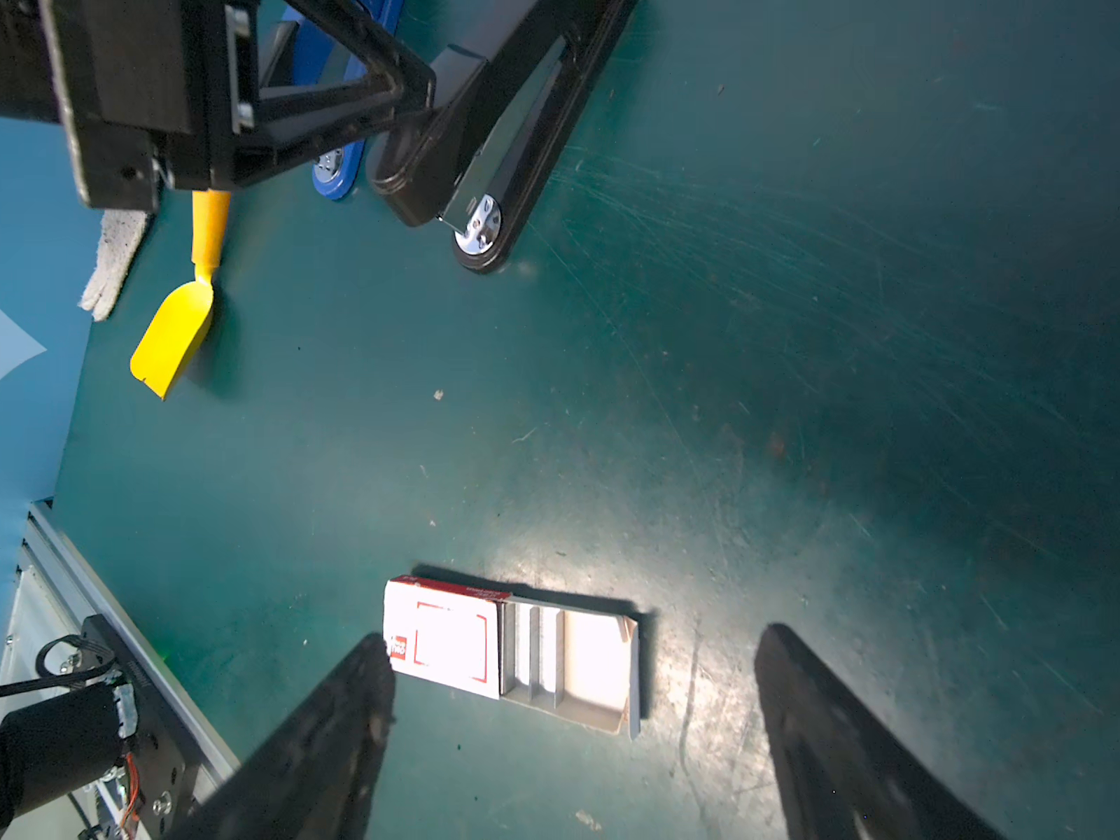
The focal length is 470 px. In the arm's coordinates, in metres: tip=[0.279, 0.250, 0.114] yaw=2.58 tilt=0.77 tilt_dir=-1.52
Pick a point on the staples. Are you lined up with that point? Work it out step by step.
Staples: pixel (528, 654)
Spot straight below the gripper: (687, 557)
Offset right in the image: about -0.070 m
Offset up in the image: about -0.044 m
Image right, in the arm's axes = (cos(yaw), sin(yaw)) = (cos(2.58), sin(2.58)) = (-0.846, 0.533)
Image up, in the arm's axes = (-sin(yaw), cos(yaw)) = (-0.533, -0.846)
Move = offset right * image right + offset up * image up = -0.070 * (-0.846, 0.533) + (-0.044) * (-0.533, -0.846) = (0.083, 0.000) m
New position = tip + move = (0.279, 0.250) + (0.083, 0.000) = (0.362, 0.250) m
Distance to move = sqrt(0.083^2 + 0.000^2) = 0.083 m
Lined up (within 0.02 m)? 0.083 >= 0.02, so no
